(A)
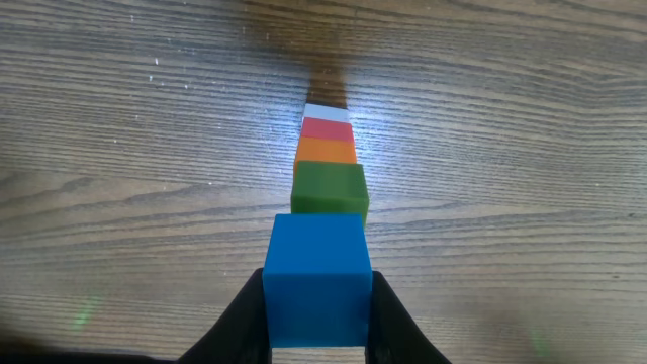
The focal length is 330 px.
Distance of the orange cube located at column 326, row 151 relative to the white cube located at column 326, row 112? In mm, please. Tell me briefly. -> The distance is about 56 mm.
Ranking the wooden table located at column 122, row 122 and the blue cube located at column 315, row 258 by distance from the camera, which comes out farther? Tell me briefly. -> The farther one is the wooden table.
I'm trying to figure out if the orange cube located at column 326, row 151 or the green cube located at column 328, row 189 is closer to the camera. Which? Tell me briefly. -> The green cube, I think.
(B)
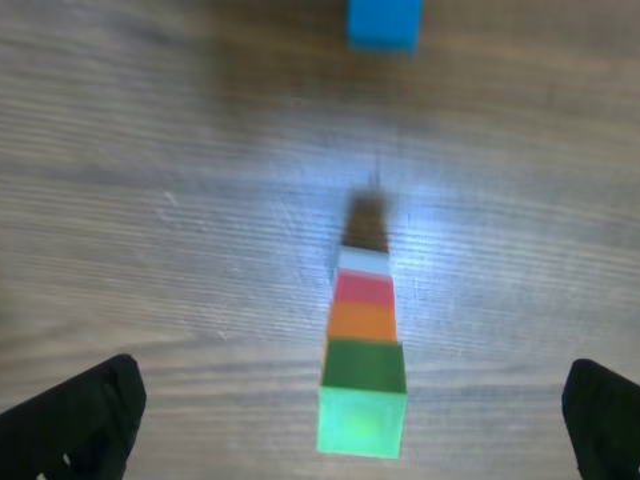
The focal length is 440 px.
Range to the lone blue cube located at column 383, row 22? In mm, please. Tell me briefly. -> 159 mm.
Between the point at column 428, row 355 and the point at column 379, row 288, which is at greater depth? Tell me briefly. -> The point at column 428, row 355, it's more distant.
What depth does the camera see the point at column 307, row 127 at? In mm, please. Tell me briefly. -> 200 mm, roughly.
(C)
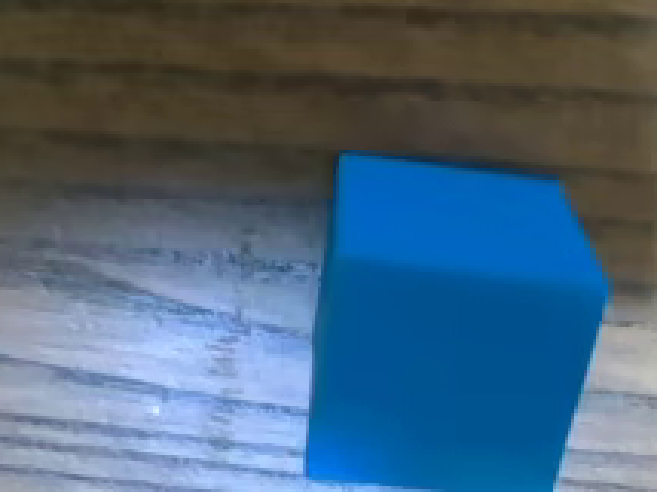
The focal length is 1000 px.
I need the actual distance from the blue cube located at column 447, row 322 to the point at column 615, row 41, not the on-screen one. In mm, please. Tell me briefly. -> Close to 41 mm.
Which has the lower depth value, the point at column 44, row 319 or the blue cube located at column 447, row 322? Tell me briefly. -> The blue cube located at column 447, row 322 is closer to the camera.
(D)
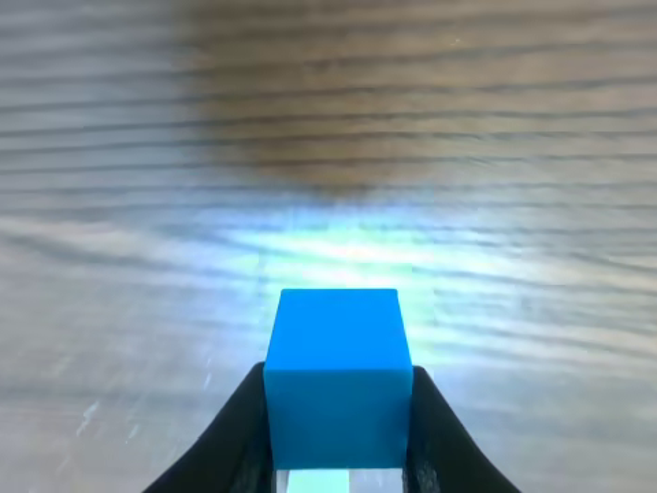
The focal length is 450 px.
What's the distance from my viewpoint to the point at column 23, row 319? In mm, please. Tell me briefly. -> 176 mm from the camera.
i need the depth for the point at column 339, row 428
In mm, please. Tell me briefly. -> 82 mm from the camera.
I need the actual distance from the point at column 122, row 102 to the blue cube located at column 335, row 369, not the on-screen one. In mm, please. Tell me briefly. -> 119 mm or so.
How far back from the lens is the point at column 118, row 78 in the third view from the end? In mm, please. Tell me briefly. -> The depth is 202 mm.
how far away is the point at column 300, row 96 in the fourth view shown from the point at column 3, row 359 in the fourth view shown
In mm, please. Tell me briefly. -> It's about 158 mm.
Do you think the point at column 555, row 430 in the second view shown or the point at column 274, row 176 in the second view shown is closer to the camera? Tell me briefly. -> Closer: the point at column 274, row 176 in the second view shown
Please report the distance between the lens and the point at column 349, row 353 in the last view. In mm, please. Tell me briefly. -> It's about 81 mm away.
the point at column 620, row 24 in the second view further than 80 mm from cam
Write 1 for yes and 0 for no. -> 1
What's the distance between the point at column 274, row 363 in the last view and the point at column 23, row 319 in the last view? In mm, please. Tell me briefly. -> About 146 mm.
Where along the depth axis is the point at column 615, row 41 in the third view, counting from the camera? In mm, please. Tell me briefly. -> Maybe 113 mm.
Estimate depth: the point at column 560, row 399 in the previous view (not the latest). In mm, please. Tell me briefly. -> Maybe 97 mm.
